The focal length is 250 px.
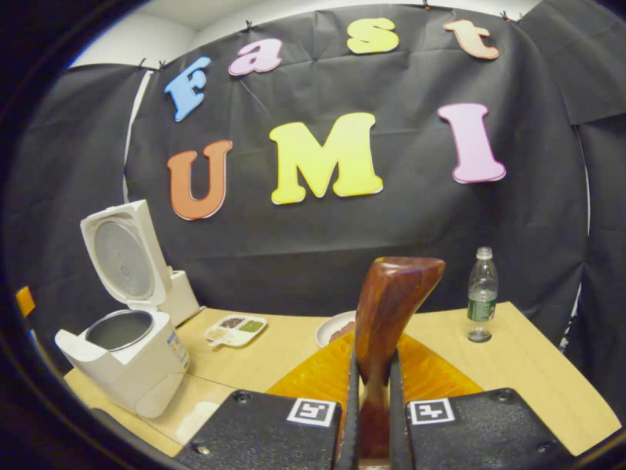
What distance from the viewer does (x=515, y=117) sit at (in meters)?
0.489

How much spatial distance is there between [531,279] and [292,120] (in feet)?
3.255

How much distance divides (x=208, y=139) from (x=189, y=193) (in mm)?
229

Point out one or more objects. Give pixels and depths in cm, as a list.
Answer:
- spoon [386,324]: 8.5 cm

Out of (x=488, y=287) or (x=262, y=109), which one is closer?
(x=488, y=287)

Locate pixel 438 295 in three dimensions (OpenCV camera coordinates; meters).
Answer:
(0.374, 0.213, 0.669)

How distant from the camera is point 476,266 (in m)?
0.387

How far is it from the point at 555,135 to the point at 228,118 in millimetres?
1127

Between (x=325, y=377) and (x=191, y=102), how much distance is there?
110.7 centimetres

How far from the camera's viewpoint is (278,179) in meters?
0.767

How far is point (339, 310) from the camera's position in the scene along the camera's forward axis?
760 mm

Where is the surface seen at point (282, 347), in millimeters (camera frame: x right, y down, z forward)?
(-85, 292, 523)

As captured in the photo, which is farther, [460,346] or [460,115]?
[460,115]

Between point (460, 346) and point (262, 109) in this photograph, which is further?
point (262, 109)

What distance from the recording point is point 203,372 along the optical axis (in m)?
0.420

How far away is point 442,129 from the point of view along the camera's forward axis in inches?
23.12

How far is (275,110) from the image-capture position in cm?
73.9

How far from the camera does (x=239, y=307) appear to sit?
2.796 ft
